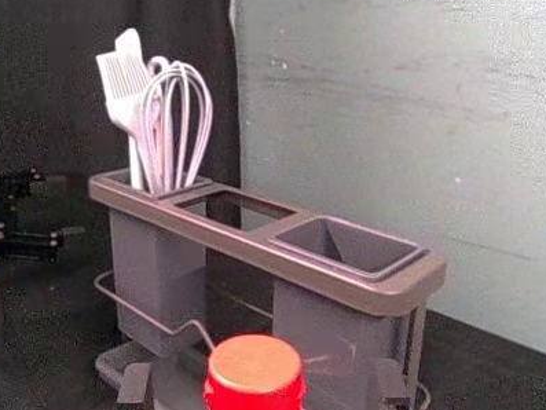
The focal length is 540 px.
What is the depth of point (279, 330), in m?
0.288
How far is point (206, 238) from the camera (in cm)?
29.8
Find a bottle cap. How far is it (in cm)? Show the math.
Location: (256, 390)
Edges: (205, 393), (304, 393)
Span in the image = 304 − 205 = 99 px
True span ≈ 3.0 cm
Distance from the camera = focal length × true span / span in the image = 540 × 3.0 / 99 = 16.4 cm
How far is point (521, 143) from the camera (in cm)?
69.6
